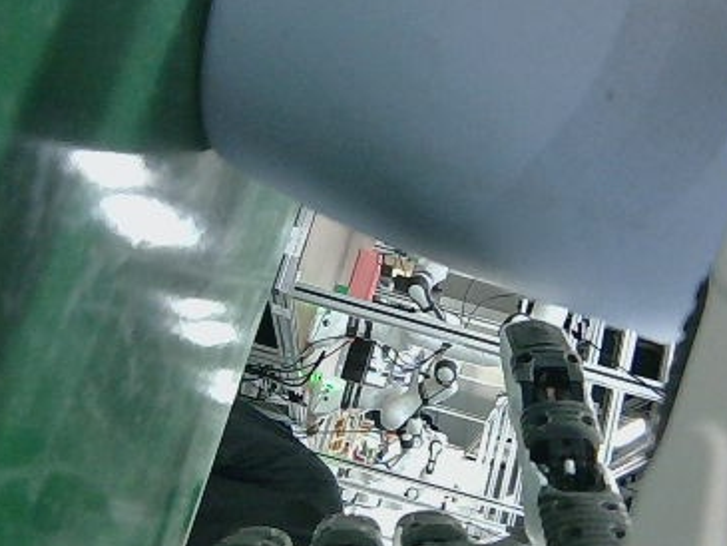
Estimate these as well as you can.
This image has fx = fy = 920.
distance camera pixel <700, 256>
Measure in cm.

19.7 cm

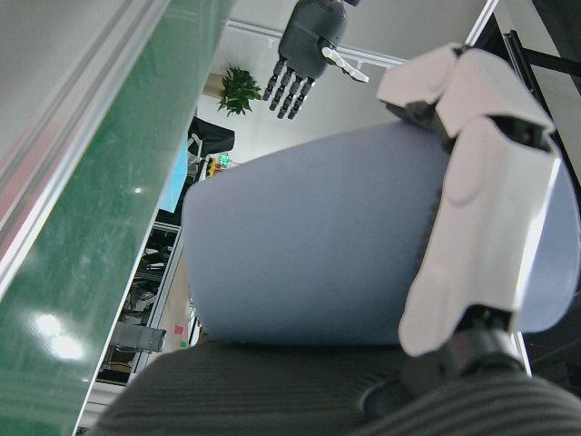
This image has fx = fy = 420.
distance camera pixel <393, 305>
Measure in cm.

13.6 cm

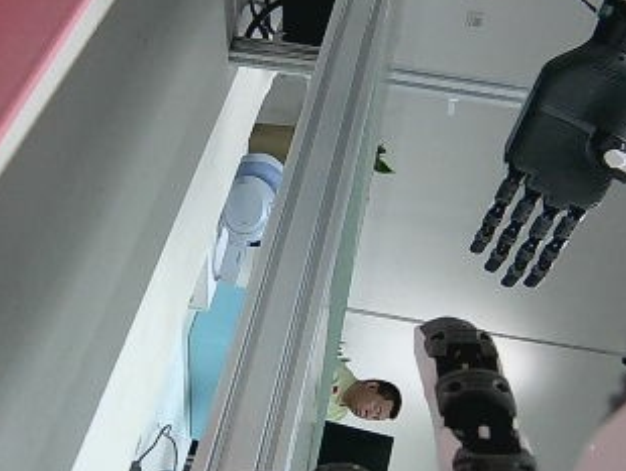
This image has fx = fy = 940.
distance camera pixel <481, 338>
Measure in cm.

26.2 cm

